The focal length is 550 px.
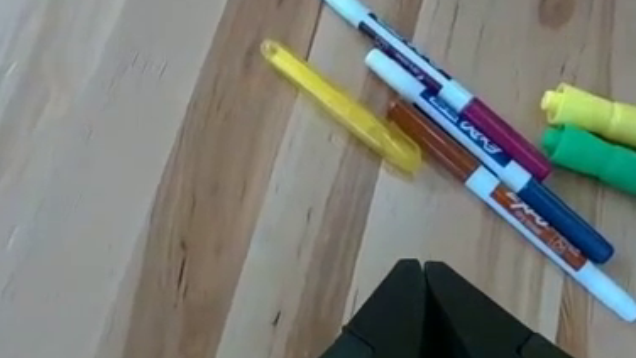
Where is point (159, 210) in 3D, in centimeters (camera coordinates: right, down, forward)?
(-6.4, 1.3, 23.4)

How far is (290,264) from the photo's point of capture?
22.6 centimetres

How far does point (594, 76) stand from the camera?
252 millimetres

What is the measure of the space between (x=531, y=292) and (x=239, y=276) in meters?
0.122

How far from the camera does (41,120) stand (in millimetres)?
247

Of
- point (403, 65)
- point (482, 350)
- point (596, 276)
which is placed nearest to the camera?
point (482, 350)

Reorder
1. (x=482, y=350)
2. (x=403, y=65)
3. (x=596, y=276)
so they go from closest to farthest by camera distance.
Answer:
(x=482, y=350) < (x=596, y=276) < (x=403, y=65)

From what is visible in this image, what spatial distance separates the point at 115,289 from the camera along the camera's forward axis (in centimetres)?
22.4

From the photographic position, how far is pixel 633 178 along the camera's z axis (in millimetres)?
223

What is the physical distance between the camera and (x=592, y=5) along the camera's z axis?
26.3 cm

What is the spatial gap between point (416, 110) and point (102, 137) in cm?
13.5

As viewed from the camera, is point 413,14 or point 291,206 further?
point 413,14

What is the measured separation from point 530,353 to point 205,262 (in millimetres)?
177

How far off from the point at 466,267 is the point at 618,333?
0.230 ft

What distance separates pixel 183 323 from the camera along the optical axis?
22.0cm

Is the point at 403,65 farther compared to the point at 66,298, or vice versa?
the point at 403,65

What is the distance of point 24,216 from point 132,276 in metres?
0.051

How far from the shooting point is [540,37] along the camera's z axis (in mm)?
258

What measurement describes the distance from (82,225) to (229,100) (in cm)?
7.9

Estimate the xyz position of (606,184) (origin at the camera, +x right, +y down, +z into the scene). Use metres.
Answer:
(0.131, 0.003, 0.235)

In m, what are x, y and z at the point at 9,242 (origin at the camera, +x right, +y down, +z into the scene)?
(-0.122, 0.025, 0.231)

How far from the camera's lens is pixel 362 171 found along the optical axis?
23.8 centimetres

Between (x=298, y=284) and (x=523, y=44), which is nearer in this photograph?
(x=298, y=284)
